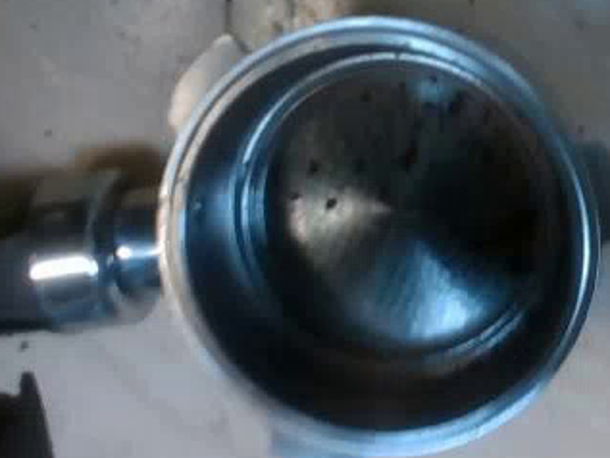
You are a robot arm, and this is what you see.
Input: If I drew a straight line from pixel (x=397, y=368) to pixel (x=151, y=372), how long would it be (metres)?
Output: Just about 0.050 m.
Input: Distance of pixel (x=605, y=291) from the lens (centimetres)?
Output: Approximately 18.1 cm.
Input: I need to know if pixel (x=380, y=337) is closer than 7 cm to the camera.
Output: No
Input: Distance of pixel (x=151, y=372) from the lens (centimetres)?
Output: The camera is 20.8 cm from pixel (x=151, y=372).
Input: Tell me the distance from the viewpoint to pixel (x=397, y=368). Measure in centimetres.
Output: Maybe 17.9 cm.
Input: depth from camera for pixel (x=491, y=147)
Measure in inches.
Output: 6.7 in.
